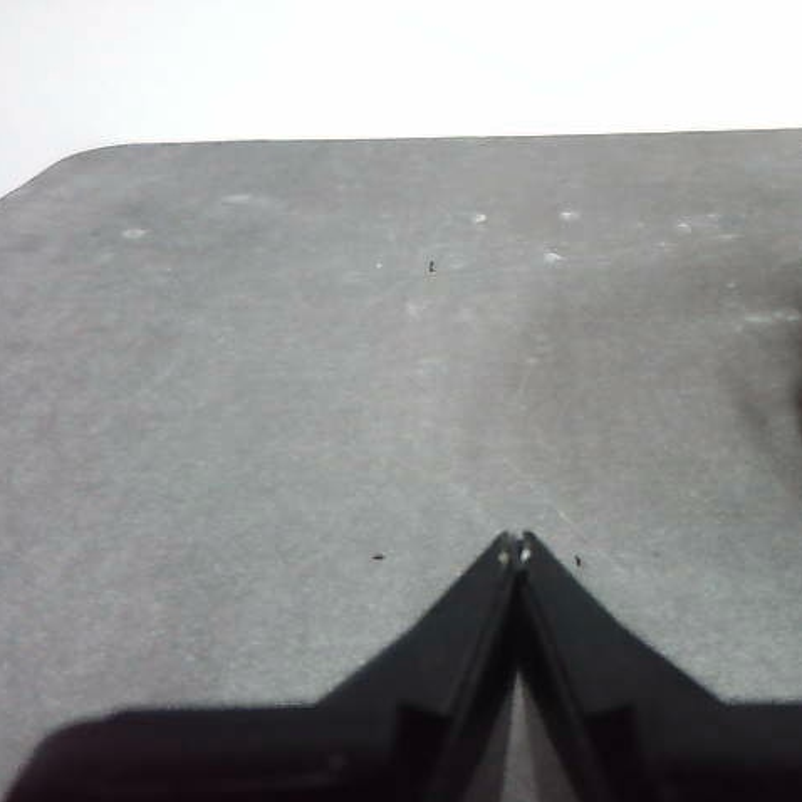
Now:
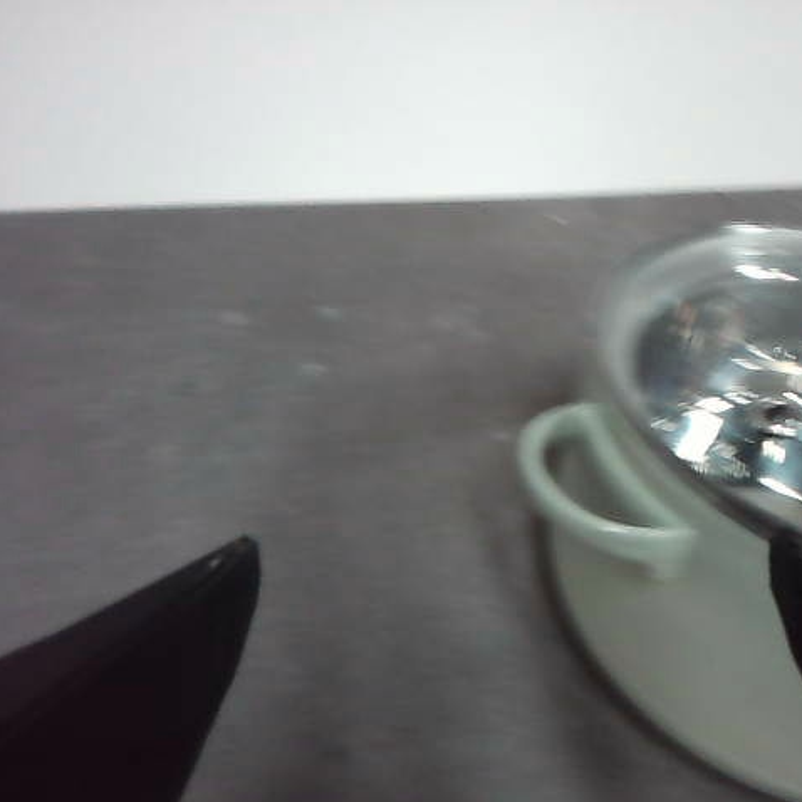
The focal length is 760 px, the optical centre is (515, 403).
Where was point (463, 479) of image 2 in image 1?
[712, 351]
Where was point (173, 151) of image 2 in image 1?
[430, 82]
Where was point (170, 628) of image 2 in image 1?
on the gripper
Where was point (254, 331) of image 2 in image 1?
[497, 226]
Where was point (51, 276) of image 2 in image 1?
[319, 182]
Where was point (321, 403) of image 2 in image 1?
[562, 282]
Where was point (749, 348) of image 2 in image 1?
out of view
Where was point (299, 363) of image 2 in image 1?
[540, 251]
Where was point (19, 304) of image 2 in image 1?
[292, 200]
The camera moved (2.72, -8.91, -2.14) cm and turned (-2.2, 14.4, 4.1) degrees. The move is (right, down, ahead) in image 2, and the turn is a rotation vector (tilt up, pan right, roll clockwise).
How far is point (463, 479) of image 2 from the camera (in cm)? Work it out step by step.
In image 1: (712, 351)
Lens distortion: small
Corrected for the turn = (712, 351) rotated by (2.2, -14.4, -4.1) degrees = (512, 317)
Parallax in y = 317 - 479 = -162 px
Pixels from centre = 317 - 403 = -86 px
Depth = (focal length · move down - pixels from centre · move ahead) / parallax = (760 · (-8.91) - (-86) · (-2.14)) / (-162) = (-6771.6 - 184.04) / (-162) = -6955.64 / (-162) = 42.9 cm
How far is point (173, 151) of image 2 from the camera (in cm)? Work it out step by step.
In image 1: (430, 82)
Lens distortion: small
Corrected for the turn = (430, 82) rotated by (2.2, -14.4, -4.1) degrees = (197, 38)
Parallax in y = 38 - 151 = -113 px
Pixels from centre = 38 - 403 = -365 px
Depth = (focal length · move down - pixels from centre · move ahead) / parallax = (760 · (-8.91) - (-365) · (-2.14)) / (-113) = (-6771.6 - 781.1) / (-113) = -7552.7 / (-113) = 66.8 cm
